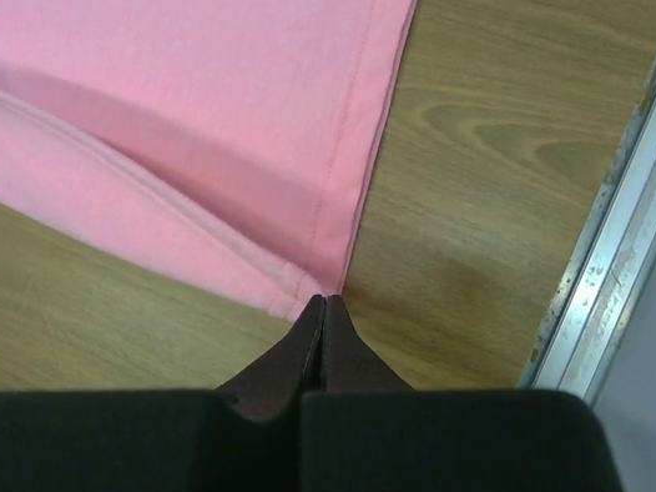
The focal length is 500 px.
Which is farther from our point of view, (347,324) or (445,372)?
(445,372)

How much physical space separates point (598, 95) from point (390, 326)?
0.436 ft

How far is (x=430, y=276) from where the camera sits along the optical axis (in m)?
0.217

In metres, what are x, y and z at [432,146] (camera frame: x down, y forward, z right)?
(-0.045, 0.220, 0.047)

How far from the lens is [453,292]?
213 millimetres

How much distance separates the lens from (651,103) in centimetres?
20.3

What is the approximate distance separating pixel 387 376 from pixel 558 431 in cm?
5.6

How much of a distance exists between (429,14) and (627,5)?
8.4cm

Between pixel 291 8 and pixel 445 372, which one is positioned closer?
pixel 445 372

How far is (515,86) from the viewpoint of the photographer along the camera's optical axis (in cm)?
21.3

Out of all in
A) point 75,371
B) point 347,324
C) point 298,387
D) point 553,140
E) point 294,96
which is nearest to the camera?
point 298,387

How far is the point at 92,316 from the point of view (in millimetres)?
259

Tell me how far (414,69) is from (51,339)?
0.758 feet

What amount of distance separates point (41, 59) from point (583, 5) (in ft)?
0.916

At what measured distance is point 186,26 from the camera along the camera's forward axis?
0.255 meters

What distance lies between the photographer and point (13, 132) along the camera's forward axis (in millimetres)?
261

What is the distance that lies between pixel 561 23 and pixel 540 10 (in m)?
0.011

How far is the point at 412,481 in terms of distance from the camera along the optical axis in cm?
3.0

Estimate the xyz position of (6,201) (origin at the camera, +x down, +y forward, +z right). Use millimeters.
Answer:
(-24, 269, -173)

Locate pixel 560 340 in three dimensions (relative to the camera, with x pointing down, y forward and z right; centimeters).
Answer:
(4.1, 21.3, 10.2)

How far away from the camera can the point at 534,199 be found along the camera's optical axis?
208 millimetres

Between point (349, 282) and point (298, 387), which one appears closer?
point (298, 387)

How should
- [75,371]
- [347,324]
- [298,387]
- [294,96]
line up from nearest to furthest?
[298,387] → [347,324] → [294,96] → [75,371]
